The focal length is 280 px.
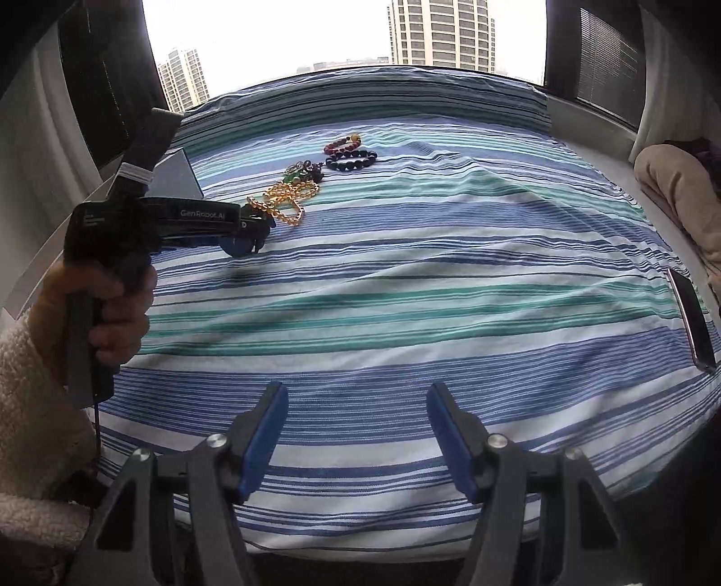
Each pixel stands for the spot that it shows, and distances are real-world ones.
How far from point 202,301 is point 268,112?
57.1 cm

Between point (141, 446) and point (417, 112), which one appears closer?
point (141, 446)

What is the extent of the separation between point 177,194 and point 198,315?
253 mm

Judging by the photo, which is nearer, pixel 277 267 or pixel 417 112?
pixel 277 267

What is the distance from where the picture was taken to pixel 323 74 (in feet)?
1.64

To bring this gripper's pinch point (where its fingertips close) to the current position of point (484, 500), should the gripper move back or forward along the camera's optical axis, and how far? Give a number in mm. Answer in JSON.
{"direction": "back", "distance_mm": 69}

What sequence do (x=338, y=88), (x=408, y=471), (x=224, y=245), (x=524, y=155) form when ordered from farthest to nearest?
(x=338, y=88) → (x=524, y=155) → (x=224, y=245) → (x=408, y=471)

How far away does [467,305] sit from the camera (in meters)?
0.21

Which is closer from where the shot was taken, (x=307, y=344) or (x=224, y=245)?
(x=307, y=344)

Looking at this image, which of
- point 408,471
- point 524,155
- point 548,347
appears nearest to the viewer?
point 408,471

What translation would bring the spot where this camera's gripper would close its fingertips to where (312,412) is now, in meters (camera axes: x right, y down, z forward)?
(-0.030, 0.029, 0.040)

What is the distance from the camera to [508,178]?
1.078ft

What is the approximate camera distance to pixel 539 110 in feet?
1.56

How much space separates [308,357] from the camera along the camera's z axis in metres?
0.20

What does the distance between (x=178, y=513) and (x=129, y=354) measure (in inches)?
4.72

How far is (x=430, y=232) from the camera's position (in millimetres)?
262

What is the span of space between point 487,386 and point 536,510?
94 mm

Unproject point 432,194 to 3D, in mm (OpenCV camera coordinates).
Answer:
(92, -141, 307)

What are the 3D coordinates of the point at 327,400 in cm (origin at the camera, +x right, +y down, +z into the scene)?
(-1.9, 5.8, 17.3)

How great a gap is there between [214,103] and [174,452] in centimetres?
80.0

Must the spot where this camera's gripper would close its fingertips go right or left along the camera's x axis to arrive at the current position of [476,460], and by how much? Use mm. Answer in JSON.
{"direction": "right", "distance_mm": 35}

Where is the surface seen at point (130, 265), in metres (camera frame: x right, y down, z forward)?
(-0.144, -0.029, 0.131)

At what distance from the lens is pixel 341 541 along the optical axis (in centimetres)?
11.6

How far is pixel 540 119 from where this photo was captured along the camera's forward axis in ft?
1.60

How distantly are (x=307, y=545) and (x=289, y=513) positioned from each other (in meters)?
0.02

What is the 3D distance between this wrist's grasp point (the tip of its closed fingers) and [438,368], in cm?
7.3

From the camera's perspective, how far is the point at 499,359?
0.578 feet
